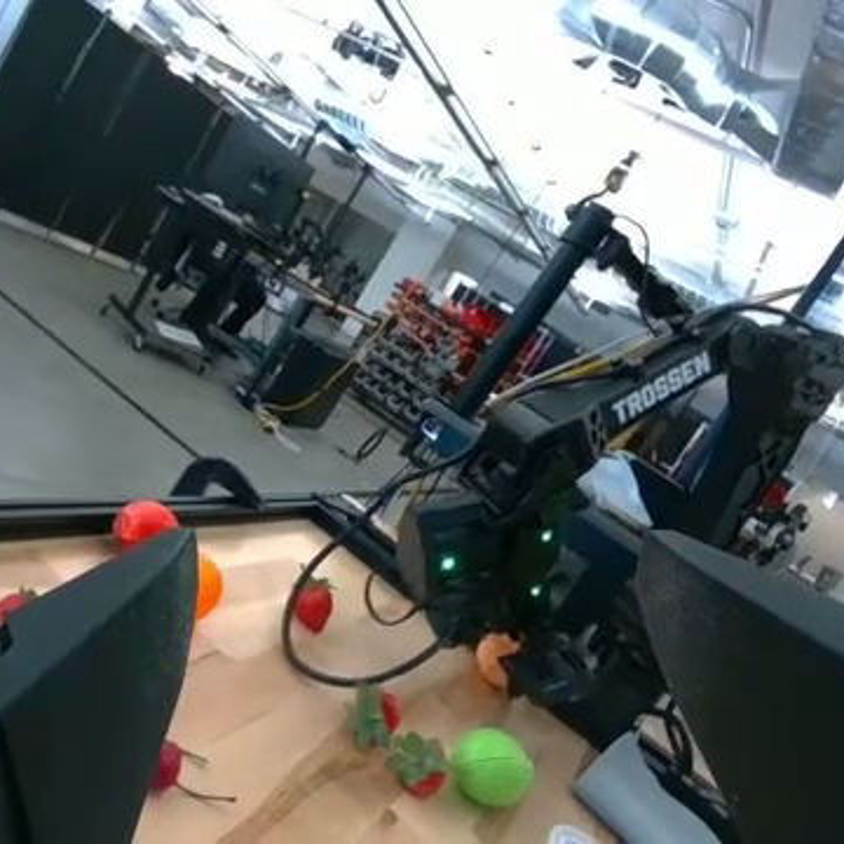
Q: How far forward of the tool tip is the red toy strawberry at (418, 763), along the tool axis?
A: Approximately 0.287 meters.
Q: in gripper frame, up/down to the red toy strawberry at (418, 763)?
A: Down 0.311 meters.
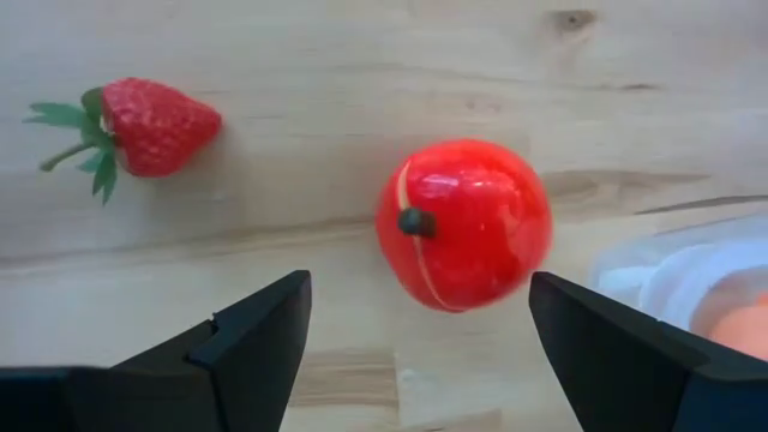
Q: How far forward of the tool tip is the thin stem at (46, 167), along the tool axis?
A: Approximately 0.042 meters.
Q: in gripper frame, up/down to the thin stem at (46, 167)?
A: Up 0.026 meters.
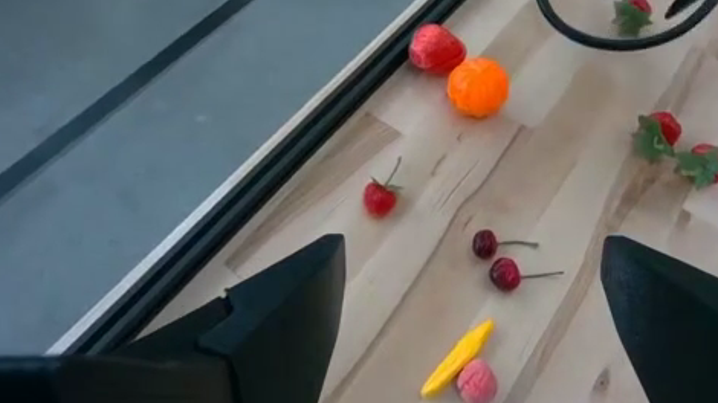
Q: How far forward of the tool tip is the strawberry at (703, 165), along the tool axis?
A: Approximately 0.266 meters.
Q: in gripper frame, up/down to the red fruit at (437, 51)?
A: Up 0.006 meters.
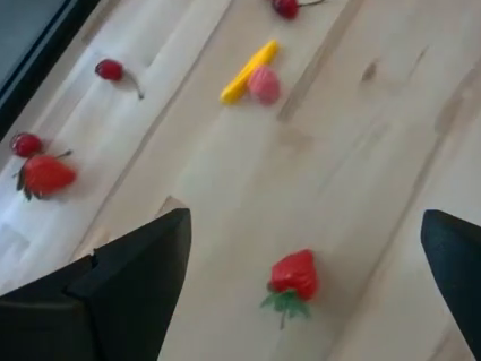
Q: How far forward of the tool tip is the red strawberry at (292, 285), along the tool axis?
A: Approximately 0.098 meters.
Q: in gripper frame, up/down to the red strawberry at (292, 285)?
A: Down 0.101 meters.
